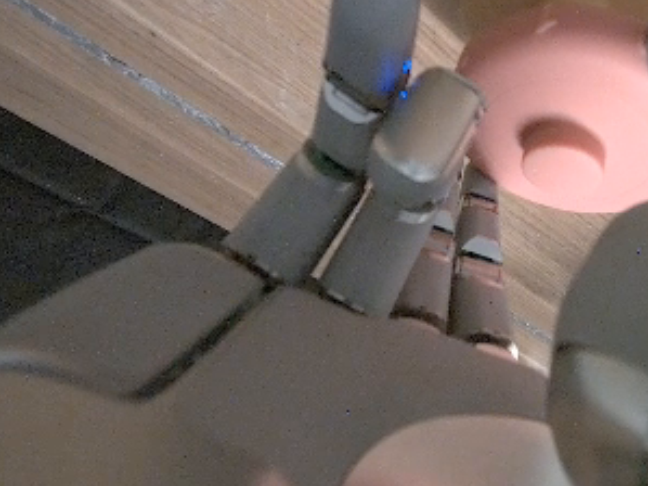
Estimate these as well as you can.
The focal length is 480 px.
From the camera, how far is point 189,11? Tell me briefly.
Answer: Seen from the camera, point 189,11 lies at a depth of 296 mm.
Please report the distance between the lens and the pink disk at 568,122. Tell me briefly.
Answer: In camera coordinates, the pink disk at 568,122 has a depth of 118 mm.
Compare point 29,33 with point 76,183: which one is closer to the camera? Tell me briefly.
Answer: Looking at point 29,33 and point 76,183, the camera sits closer to point 29,33.
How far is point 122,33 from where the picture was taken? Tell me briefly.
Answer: Seen from the camera, point 122,33 lies at a depth of 354 mm.
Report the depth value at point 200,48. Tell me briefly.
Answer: The distance from the camera to point 200,48 is 326 mm.
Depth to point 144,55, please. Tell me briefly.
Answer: Seen from the camera, point 144,55 lies at a depth of 367 mm.
